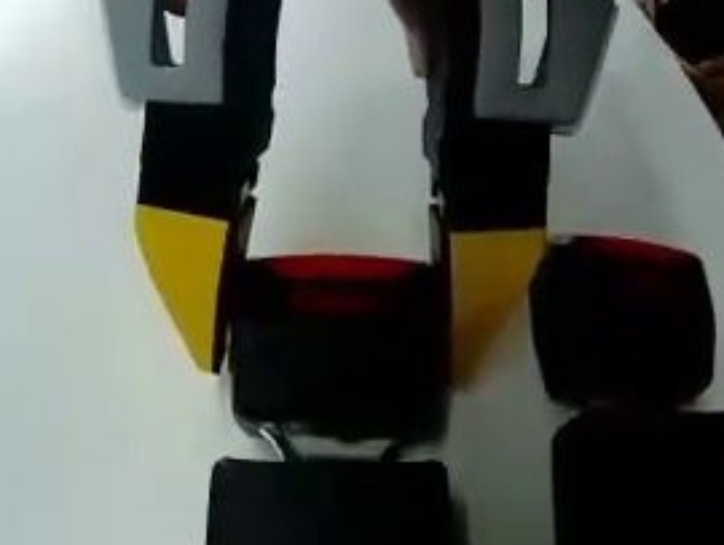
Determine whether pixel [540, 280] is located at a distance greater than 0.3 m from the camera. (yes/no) No
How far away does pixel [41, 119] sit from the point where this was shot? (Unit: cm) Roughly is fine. 22
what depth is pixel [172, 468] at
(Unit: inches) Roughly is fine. 5
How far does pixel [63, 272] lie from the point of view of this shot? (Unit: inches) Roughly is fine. 7
